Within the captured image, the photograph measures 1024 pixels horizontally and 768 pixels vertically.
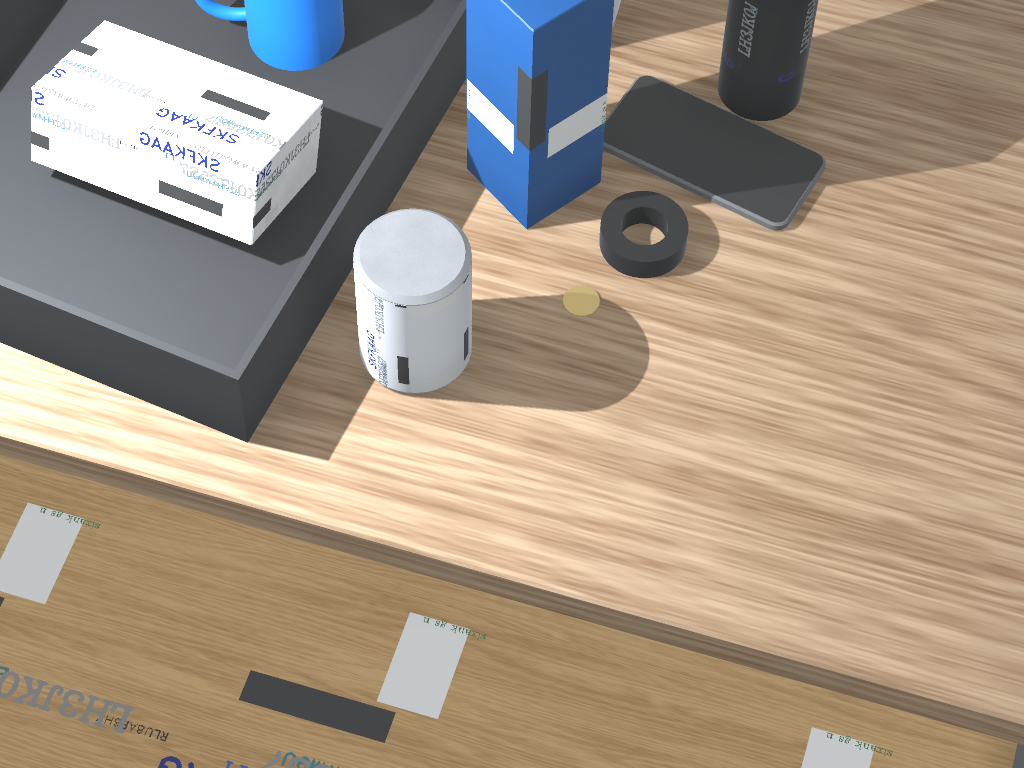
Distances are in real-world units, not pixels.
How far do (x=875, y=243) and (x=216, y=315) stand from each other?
1.474ft

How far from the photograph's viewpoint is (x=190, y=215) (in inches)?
63.47

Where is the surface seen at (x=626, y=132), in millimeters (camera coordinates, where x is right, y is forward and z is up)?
(80, 1690, 176)

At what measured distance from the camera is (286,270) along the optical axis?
1.629 metres

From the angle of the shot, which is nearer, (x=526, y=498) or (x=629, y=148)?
(x=526, y=498)

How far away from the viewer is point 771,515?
1.536 metres

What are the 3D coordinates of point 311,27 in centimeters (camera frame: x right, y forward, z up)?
(-14.0, 168.8, 24.9)

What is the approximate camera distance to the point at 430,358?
5.067ft

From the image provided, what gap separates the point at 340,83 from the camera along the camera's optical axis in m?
1.717

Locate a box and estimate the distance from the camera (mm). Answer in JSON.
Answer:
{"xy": [175, 131], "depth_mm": 1587}

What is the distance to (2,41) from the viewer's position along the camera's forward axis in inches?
66.52

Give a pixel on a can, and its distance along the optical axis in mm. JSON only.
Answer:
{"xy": [414, 300], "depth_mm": 1490}

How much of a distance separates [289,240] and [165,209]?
0.284 feet

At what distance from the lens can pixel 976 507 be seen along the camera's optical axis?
60.69 inches

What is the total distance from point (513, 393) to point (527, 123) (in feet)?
0.577

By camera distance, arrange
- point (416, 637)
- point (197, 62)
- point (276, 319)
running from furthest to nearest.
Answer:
point (416, 637) → point (197, 62) → point (276, 319)

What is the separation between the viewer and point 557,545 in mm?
1522

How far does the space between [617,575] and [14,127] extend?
0.541m

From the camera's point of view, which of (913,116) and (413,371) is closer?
(413,371)
